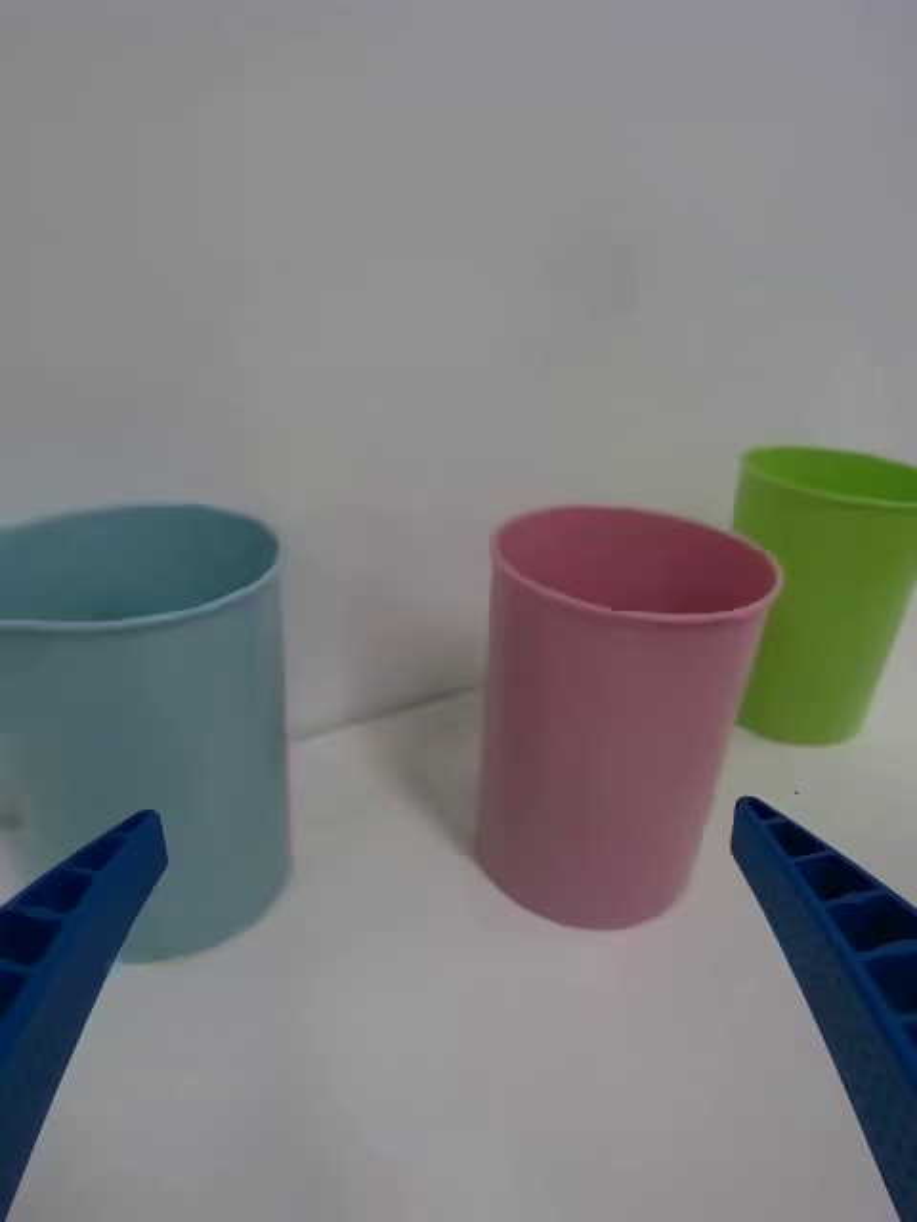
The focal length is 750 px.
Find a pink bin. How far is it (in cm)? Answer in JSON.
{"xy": [619, 715], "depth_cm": 38.6}
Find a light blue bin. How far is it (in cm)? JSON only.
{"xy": [134, 724], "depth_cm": 35.4}
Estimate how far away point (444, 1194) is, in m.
0.329
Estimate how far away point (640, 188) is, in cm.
57.8
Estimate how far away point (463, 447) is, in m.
0.590
